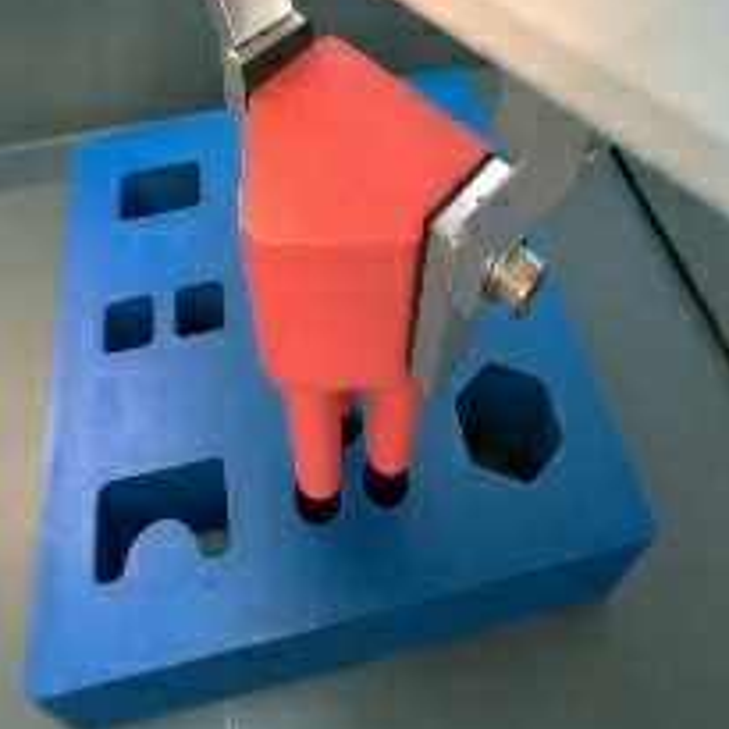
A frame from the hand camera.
The scene depth at the board located at (311, 620) is 8 inches.
The scene depth at the point at (485, 204) is 4 inches.
The scene depth at the point at (37, 101) is 15 inches.
